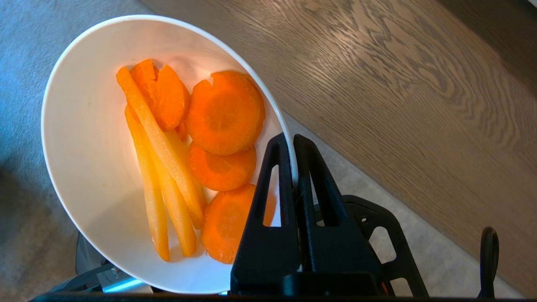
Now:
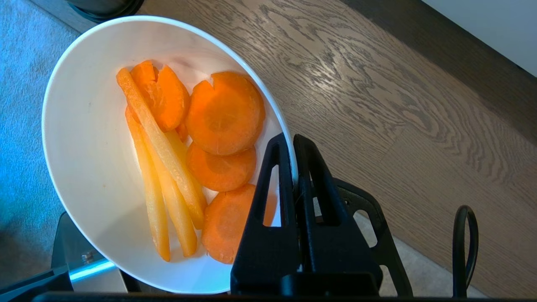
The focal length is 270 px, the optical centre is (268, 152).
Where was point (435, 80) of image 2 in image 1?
[456, 37]
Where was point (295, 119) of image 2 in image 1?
[306, 69]
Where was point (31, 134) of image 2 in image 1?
[33, 68]
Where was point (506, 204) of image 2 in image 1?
[513, 173]
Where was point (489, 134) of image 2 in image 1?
[506, 99]
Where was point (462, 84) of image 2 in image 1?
[484, 43]
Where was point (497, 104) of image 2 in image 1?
[519, 67]
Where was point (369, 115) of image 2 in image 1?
[384, 70]
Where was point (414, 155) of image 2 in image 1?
[425, 116]
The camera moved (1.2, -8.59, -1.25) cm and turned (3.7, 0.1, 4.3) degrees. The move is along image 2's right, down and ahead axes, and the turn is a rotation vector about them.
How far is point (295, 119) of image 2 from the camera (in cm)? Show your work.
Match in image 1: (306, 69)
Lens distortion: small
With the camera's turn undone = (306, 69) rotated by (-3.7, -0.1, -4.3) degrees = (299, 85)
Shift in y = 85 - 119 = -34 px
Pixels from centre = 85 - 152 = -67 px
Depth = (focal length * move down - pixels from centre * move ahead) / shift = (270 * (-8.59) - (-67) * (-1.25)) / (-34) = (-2319.3 - 83.75) / (-34) = -2403.05 / (-34) = 70.7 cm
